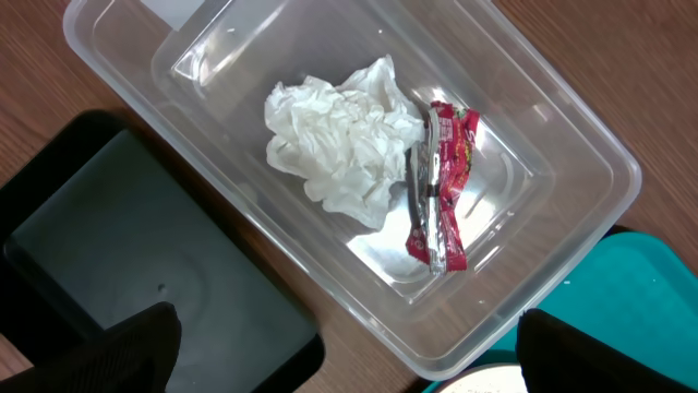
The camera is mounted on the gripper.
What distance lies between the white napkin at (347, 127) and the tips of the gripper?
Around 0.190 m.
